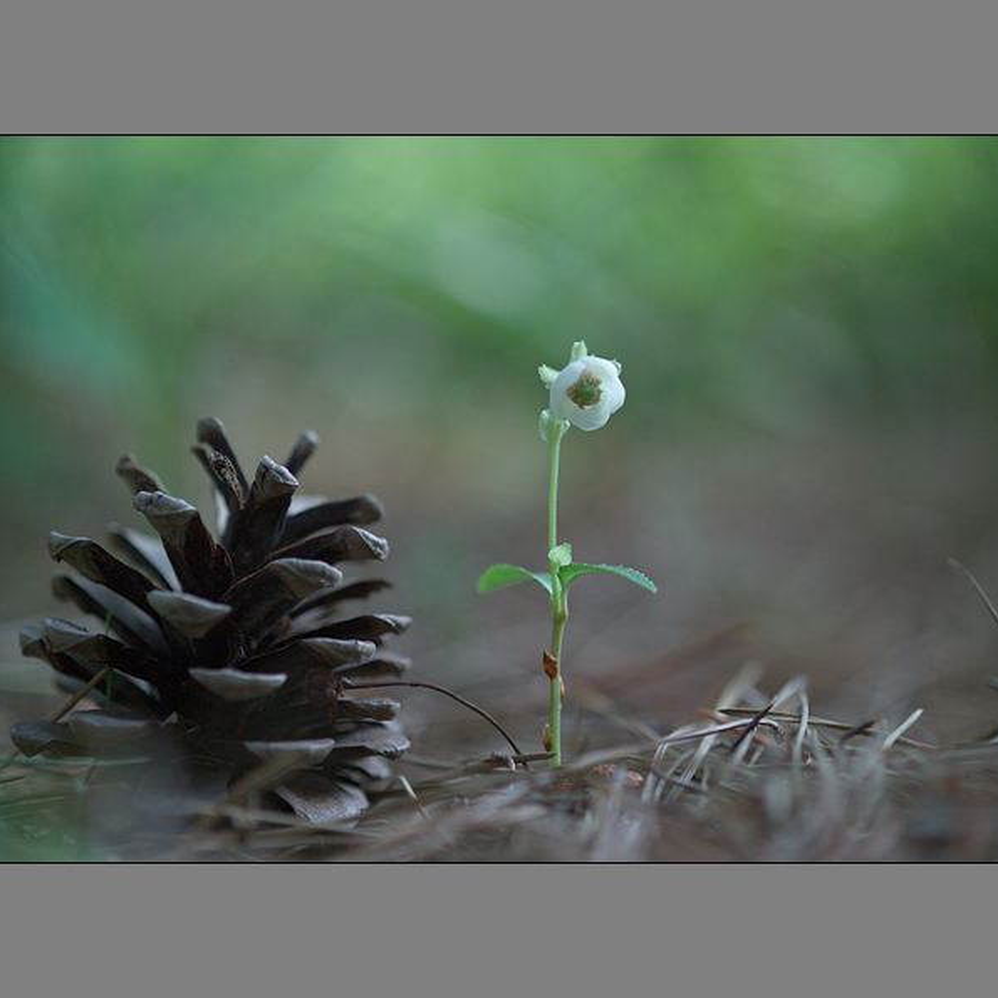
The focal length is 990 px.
Input: Quick question, how long is the small plant? I need it in centimetres. Roughly is fine.
Output: 6 cm
Input: What's the span of the plant stem located at (554,608) along its longest direction? I need it in centimetres. Roughly is fine.
Output: 5 cm
Input: Estimate the pine cone's real width, not how big it looks in the image. I need it in centimetres. Roughly is fine.
Output: 6 cm
Input: Along the viewing direction, how far away is the pine cone? I need it in centimetres. Roughly is fine.
Output: 15 cm
